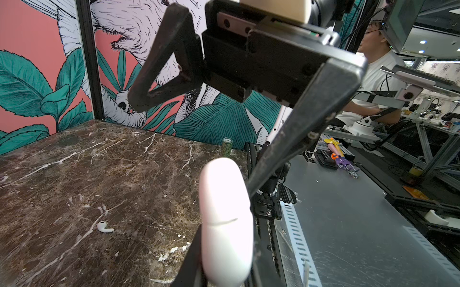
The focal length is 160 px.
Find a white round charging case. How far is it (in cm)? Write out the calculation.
Position in the image: (225, 218)
Opposite edges: (201, 223), (253, 221)
Size in the image = √((253 - 201)² + (223 - 221)²) = 52 px
Physical size ≈ 2.0 cm
Depth = focal length · physical size / size in the image = 160 · 2.0 / 52 = 6.2 cm
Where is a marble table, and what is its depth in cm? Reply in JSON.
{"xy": [74, 174], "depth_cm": 43.6}
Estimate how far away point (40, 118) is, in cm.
56.5
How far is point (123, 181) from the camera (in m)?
0.45
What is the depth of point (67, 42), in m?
0.61
